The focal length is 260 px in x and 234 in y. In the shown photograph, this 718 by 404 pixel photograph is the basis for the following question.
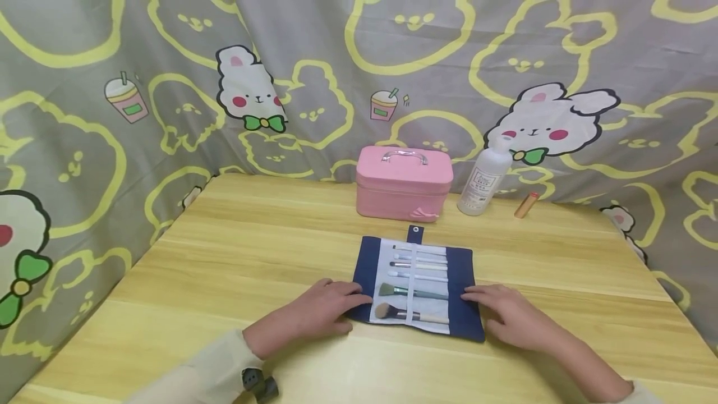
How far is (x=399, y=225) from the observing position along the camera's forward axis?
0.581 meters

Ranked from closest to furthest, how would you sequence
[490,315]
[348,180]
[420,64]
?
1. [490,315]
2. [420,64]
3. [348,180]

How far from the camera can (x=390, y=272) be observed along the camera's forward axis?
49.4cm

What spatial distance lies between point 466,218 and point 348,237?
285 mm

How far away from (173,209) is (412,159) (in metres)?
0.544

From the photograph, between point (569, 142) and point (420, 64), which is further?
point (569, 142)

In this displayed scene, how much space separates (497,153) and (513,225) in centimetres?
21.0

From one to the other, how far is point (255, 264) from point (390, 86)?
46.0 centimetres

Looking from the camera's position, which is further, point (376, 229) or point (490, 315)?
point (376, 229)

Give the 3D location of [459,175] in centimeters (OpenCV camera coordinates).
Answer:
(24.1, -7.3, 62.4)

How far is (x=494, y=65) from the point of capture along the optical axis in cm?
45.5

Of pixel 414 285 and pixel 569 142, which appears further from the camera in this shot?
pixel 569 142

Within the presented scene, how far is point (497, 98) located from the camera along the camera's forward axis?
0.496m

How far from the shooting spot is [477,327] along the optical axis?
0.423 meters

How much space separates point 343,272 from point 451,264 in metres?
0.213

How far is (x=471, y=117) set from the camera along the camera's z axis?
52.7 centimetres

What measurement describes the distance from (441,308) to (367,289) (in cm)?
13.2

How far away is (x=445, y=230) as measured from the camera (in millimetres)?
588

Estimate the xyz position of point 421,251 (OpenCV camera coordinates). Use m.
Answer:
(0.128, 0.109, 0.534)

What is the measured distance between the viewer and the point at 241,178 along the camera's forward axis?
71.0 centimetres

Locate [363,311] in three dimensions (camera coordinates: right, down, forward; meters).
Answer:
(0.008, 0.203, 0.441)

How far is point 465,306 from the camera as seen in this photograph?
1.459 feet

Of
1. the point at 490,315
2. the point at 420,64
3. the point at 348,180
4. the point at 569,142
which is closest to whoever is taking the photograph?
the point at 490,315
